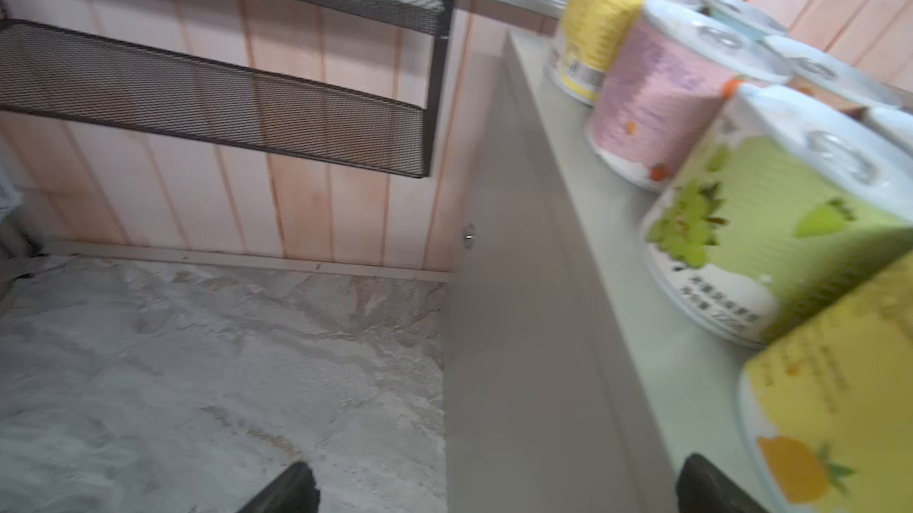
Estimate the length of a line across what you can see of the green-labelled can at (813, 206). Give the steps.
Real size ≈ 9.0 cm
Edge pixels: (721, 335), (868, 129)
Apparent size = √((868 − 721)² + (335 − 129)²) = 253 px
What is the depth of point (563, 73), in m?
0.24
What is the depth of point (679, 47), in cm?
15.7
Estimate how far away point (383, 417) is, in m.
0.43
